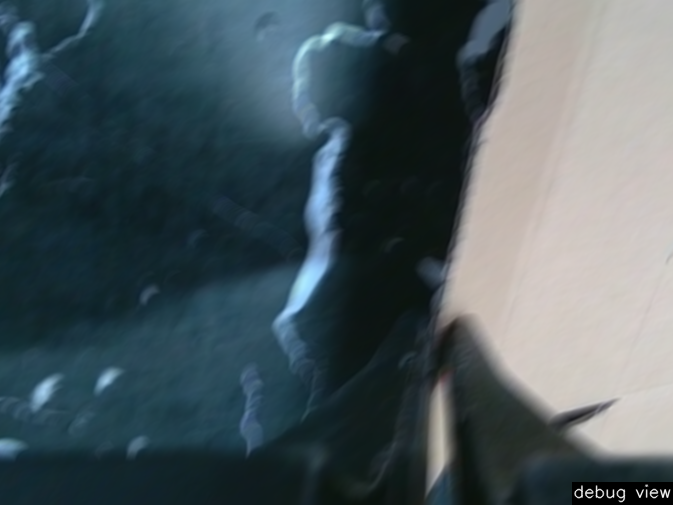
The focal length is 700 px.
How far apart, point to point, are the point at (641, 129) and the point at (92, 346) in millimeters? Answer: 145
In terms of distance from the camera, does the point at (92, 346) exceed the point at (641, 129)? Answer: No
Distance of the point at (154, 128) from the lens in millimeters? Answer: 135
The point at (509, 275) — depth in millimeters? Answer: 188
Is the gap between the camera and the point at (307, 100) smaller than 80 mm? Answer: No
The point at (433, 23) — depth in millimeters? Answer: 143
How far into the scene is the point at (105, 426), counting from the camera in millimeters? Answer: 165
